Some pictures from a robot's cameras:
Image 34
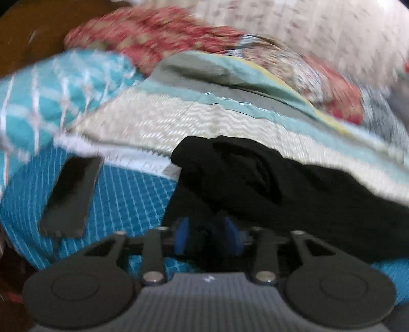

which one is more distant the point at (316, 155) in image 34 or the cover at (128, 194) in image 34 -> The point at (316, 155) in image 34
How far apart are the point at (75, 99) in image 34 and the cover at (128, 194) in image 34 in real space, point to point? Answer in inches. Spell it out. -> Thirteen inches
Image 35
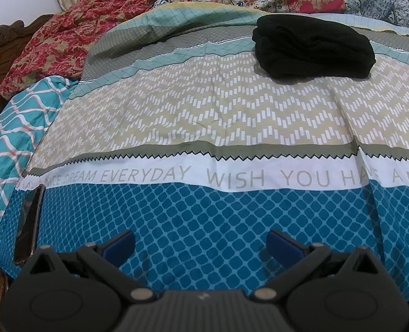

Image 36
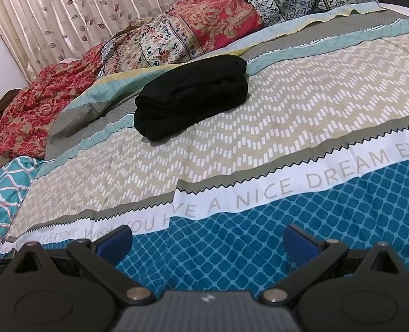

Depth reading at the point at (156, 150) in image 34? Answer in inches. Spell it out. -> Fourteen inches
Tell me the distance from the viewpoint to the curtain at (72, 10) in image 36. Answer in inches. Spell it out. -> Forty-three inches
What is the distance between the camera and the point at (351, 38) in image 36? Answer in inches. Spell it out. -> Thirteen inches
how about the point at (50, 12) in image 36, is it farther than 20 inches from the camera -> Yep
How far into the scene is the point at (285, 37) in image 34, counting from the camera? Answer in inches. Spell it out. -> Forty-two inches
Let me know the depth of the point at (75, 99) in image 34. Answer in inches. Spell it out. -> Fourteen inches
